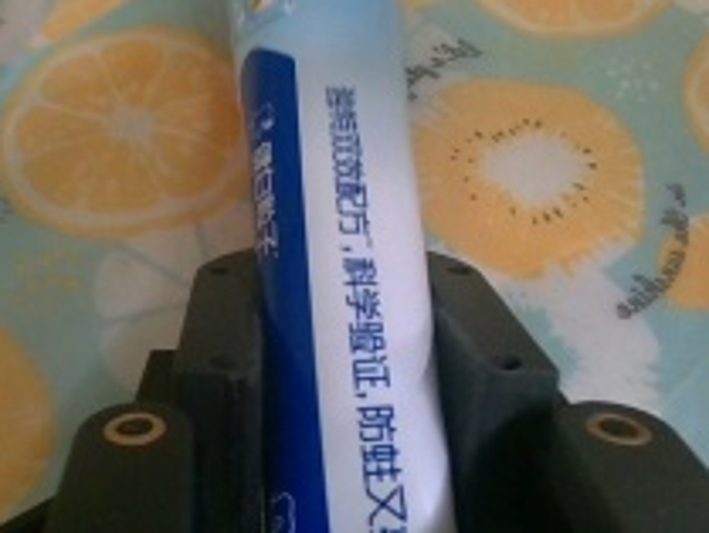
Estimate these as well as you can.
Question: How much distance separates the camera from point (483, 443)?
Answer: 0.079 metres

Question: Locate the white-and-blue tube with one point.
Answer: (317, 147)

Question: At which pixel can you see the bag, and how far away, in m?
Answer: I'd need a view that shows the bag, and this one doesn't.

